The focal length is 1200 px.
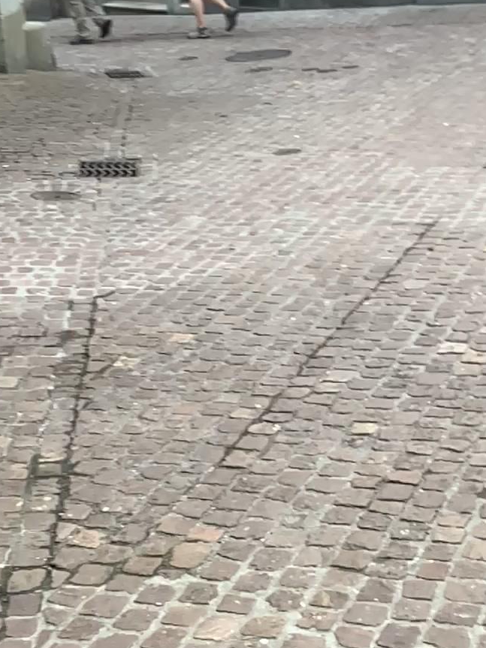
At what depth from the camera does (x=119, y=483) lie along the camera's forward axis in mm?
3477

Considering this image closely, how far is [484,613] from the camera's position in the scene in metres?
2.64

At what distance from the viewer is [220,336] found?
4644mm

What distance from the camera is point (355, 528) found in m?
3.08

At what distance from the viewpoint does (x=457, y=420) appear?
367 cm

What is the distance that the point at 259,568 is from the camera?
9.65ft

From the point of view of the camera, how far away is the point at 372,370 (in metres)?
4.16
